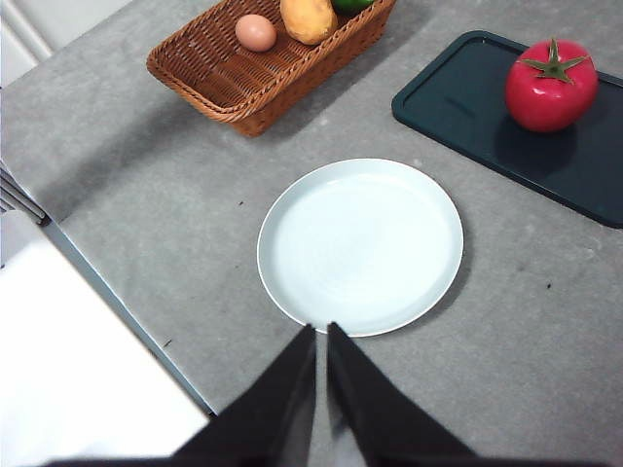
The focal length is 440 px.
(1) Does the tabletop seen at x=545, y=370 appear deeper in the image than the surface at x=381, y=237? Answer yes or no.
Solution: No
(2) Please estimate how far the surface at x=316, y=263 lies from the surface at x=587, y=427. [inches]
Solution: Around 9 inches
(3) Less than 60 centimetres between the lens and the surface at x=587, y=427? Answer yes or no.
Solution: Yes
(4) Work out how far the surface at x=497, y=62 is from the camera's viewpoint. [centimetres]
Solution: Around 49 centimetres
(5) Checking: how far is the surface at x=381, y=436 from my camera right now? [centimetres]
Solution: Around 7 centimetres
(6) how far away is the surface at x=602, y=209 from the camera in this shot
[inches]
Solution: Around 15 inches
